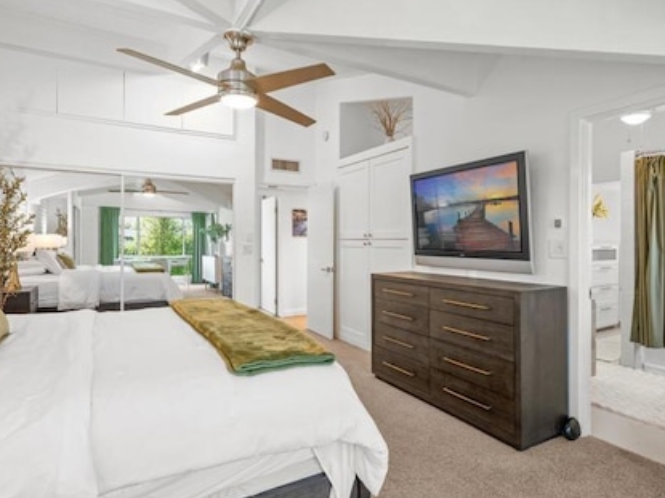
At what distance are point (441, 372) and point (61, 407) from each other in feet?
7.99

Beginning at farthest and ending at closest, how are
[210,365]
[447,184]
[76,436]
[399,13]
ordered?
[447,184] → [399,13] → [210,365] → [76,436]

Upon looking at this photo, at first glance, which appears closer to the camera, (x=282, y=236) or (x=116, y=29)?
(x=116, y=29)

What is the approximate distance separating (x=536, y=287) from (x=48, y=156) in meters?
4.58

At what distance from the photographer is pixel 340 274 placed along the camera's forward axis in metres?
5.42

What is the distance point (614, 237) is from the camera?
527 cm

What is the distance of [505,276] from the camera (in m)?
3.25

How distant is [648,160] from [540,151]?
1606mm

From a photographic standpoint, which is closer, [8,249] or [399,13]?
[399,13]

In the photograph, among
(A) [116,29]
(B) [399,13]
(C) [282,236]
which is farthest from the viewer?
(C) [282,236]

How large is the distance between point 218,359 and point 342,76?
163 inches

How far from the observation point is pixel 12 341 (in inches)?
87.4

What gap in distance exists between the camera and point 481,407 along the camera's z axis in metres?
2.79

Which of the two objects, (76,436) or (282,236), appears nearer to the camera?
(76,436)

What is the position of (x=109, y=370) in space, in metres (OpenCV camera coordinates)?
(-0.86, 0.47, 1.75)

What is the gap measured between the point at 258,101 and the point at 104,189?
2.80 metres

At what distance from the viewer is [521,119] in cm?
312

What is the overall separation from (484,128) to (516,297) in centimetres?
155

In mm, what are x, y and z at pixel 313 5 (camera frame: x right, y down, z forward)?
(-89, -1228, 2160)

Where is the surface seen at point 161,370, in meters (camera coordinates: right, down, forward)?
(-0.66, 0.47, 1.73)

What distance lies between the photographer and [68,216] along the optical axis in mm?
4577

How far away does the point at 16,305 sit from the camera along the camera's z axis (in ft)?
12.5

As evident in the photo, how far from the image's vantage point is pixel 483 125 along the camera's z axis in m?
3.42
